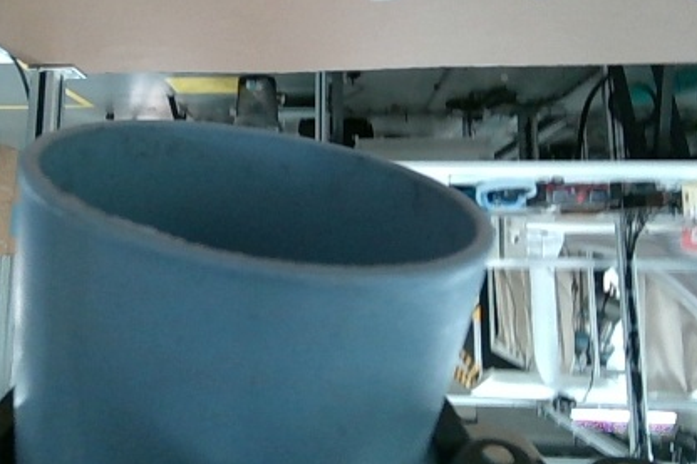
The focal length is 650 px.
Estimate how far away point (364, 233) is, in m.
0.13
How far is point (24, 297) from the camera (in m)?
0.09
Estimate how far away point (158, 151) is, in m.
0.13
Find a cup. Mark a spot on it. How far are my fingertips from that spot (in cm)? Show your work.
Where the fingertips would meet: pixel (230, 396), depth ≈ 16.4 cm
Cup: pixel (235, 314), depth ≈ 7.5 cm
Ahead = object depth - fingertip depth = 7.5 - 16.4 = -8.9 cm
Right of the fingertips ≈ 0.6 cm
Down from the fingertips ≈ -4.4 cm
Distance = √(ahead² + right² + down²) = √((-8.9)² + 0.6² + (-4.4)²) = 9.9 cm
